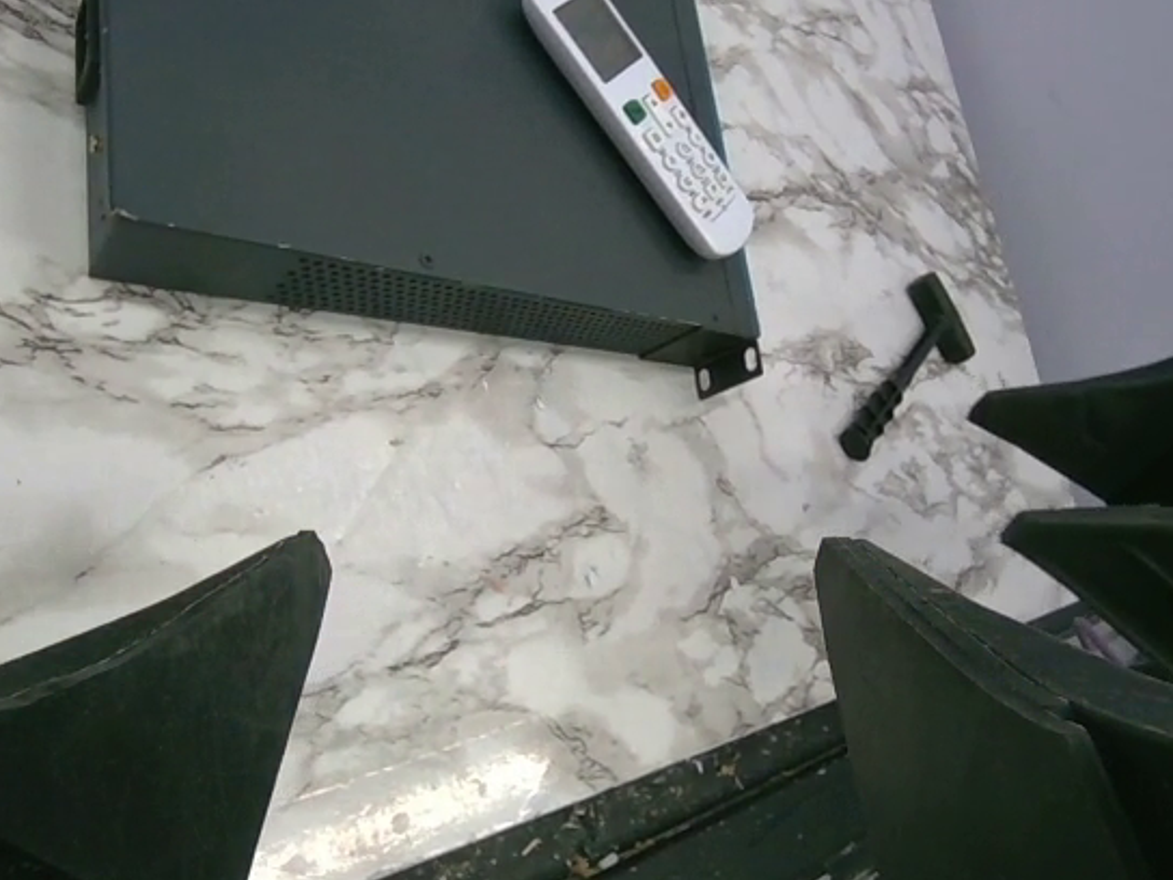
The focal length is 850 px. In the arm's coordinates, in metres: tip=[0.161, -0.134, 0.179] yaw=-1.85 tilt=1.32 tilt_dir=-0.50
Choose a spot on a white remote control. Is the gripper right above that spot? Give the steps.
White remote control: pixel (568, 7)
Going straight down, the gripper lands at: (252, 658)
Error right in the picture ~ 0.068 m
Error up in the picture ~ 0.272 m
Picture right, in the arm's axes = (cos(yaw), sin(yaw)) = (cos(-1.85), sin(-1.85)) = (-0.276, -0.961)
Picture up, in the arm's axes = (-sin(yaw), cos(yaw)) = (0.961, -0.276)
Move = error right * picture right + error up * picture up = 0.068 * (-0.276, -0.961) + 0.272 * (0.961, -0.276) = (0.243, -0.140) m
New position = tip + move = (0.161, -0.134) + (0.243, -0.140) = (0.404, -0.274) m
Distance to move = sqrt(0.243**2 + (-0.140)**2) = 0.280 m
Lined up (within 0.02 m)? 0.280 >= 0.02, so no
